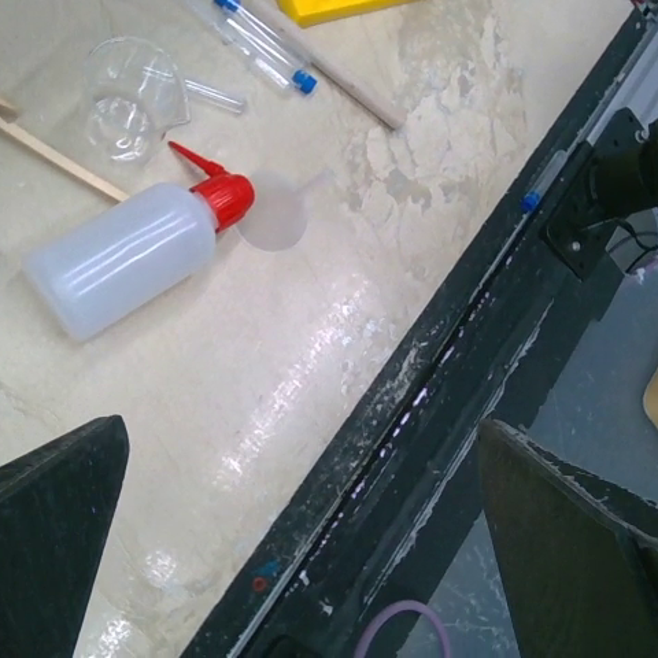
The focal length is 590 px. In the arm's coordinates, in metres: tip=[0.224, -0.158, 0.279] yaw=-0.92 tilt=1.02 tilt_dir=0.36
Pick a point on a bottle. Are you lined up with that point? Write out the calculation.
Bottle: pixel (137, 250)
Where the gripper would land, going straight down: (141, 411)
Offset right in the picture ≈ -0.014 m
Offset up in the picture ≈ 0.095 m
Picture right, in the arm's axes = (cos(yaw), sin(yaw)) = (cos(-0.92), sin(-0.92)) = (0.606, -0.796)
Picture up, in the arm's axes = (-sin(yaw), cos(yaw)) = (0.796, 0.606)
Move = offset right · picture right + offset up · picture up = -0.014 · (0.606, -0.796) + 0.095 · (0.796, 0.606) = (0.067, 0.069) m
Goal = tip + move = (0.224, -0.158) + (0.067, 0.069) = (0.291, -0.089) m
Length of the move = √(0.067² + 0.069²) = 0.096 m
Lined up (within 0.02 m)? 0.096 ≥ 0.02, so no
